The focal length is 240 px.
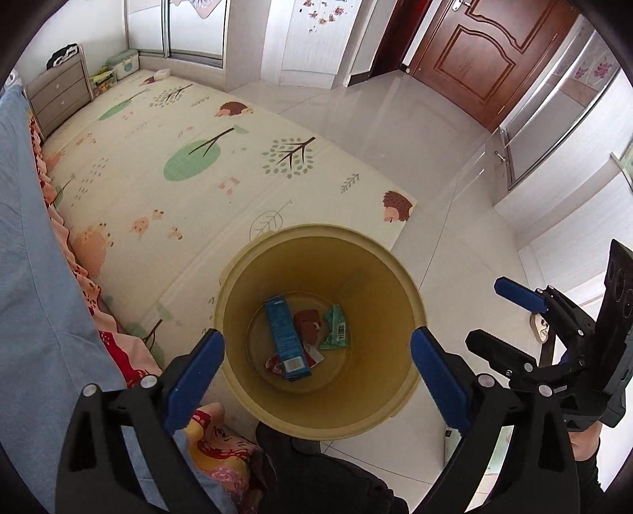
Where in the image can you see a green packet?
(336, 328)

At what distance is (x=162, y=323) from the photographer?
46.6cm

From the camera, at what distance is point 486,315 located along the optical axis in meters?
0.690

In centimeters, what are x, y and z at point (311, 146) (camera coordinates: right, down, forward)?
(-2.3, -41.5, 78.9)

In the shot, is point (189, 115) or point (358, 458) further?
point (189, 115)

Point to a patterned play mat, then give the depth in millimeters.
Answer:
(190,158), 661 millimeters

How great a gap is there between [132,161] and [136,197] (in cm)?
18.9

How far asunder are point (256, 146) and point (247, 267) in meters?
0.605

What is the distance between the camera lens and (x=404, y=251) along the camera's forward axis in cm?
70.5

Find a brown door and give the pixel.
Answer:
(482, 51)

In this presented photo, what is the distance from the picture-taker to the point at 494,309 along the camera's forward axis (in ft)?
2.328

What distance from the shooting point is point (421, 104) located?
1.256m

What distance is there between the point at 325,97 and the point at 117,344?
4.086ft

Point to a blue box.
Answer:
[283,336]

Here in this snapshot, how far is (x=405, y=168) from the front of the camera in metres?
0.881

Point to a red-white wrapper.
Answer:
(312, 356)

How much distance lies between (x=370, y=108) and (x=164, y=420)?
134.4 centimetres

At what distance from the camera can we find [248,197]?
647 millimetres

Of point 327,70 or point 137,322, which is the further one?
point 327,70

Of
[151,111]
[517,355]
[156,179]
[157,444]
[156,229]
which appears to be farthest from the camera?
[151,111]

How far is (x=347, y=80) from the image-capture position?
1.058 m

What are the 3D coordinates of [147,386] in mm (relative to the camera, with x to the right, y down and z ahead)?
(-58, 42, 61)

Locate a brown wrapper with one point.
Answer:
(308, 324)
